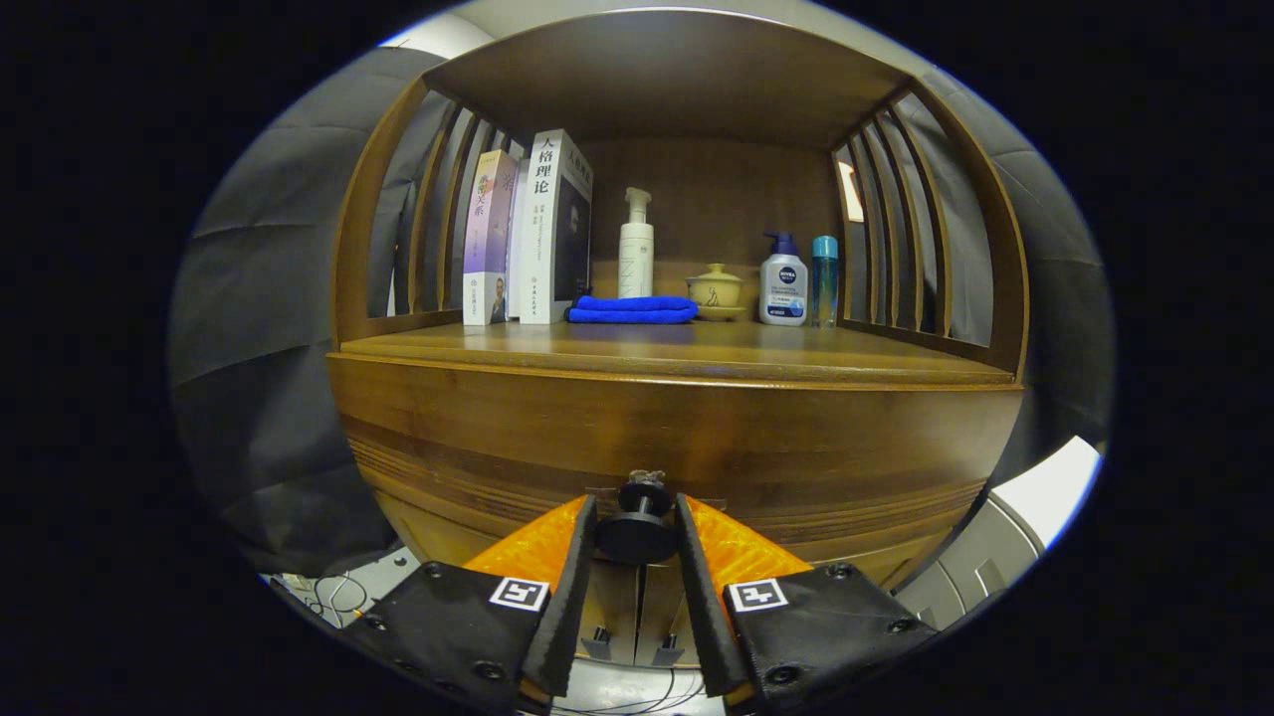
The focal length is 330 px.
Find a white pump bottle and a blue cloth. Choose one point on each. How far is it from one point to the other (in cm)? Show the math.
White pump bottle: pixel (634, 232), depth ≈ 36.4 cm
Blue cloth: pixel (661, 309), depth ≈ 33.5 cm
Gap in the image plane ≈ 12.4 cm
Depth gap = 36.4 - 33.5 = 2.9 cm
Total distance = sqrt(gap in the image plane^2 + depth gap^2) = sqrt(12.4^2 + 2.9^2) = 12.7 cm
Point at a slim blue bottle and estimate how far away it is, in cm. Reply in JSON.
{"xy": [824, 267], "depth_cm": 35.7}
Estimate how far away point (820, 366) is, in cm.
14.0
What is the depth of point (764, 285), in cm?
38.0
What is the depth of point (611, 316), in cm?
32.2
